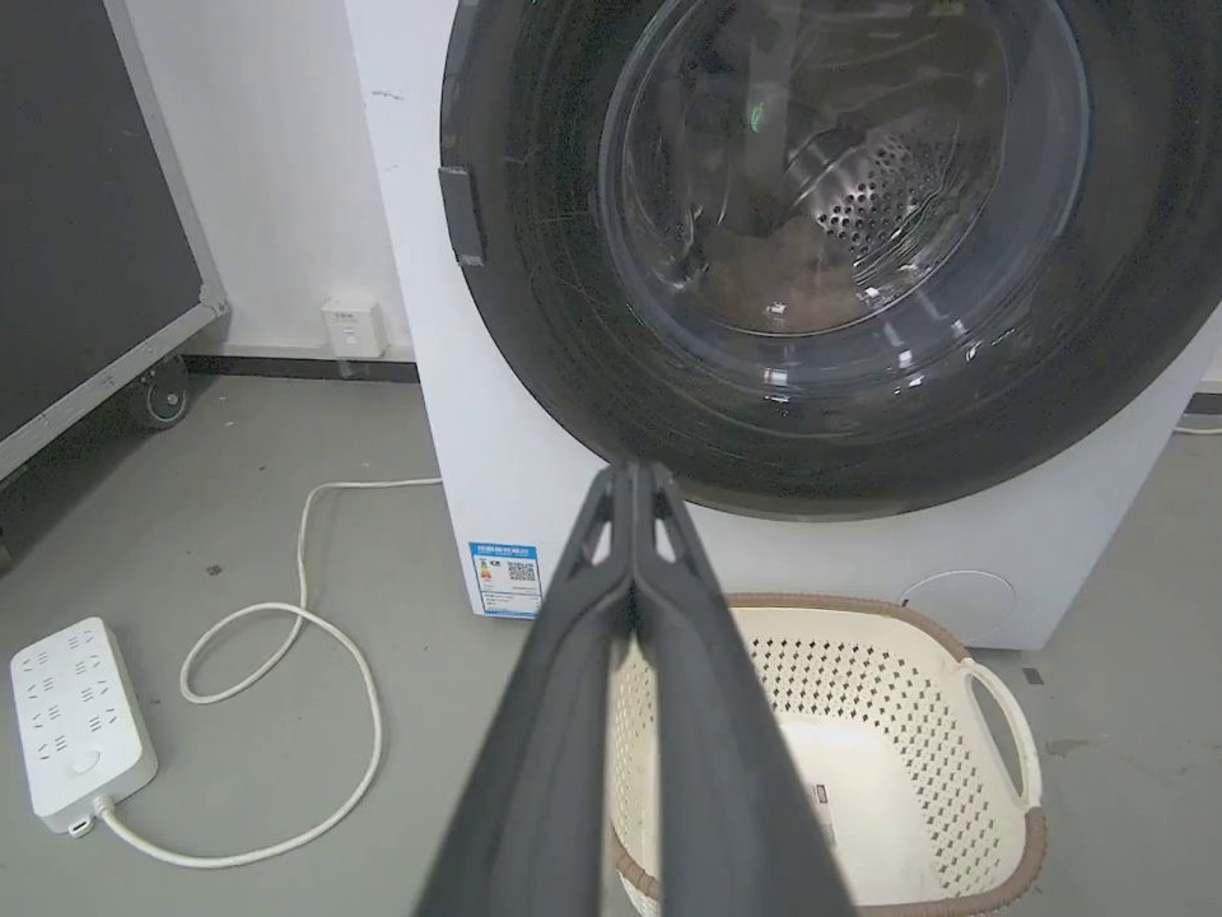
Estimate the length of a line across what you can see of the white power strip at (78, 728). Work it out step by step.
Actual size ~ 10.8 cm
Opposite edges: (23, 747), (138, 709)
Size in pixels = sqrt((138 - 23)**2 + (747 - 709)**2) = 121 px
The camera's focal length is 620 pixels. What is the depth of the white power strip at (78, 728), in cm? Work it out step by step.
Depth = focal length * actual size / size in pixels = 620 * 10.8 / 121 = 55.3 cm
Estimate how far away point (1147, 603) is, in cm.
73.7
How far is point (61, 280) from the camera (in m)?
0.80
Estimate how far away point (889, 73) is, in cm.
38.6
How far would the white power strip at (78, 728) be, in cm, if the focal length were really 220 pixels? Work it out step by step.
Depth = focal length * actual size / size in pixels = 220 * 10.8 / 121 = 19.6 cm
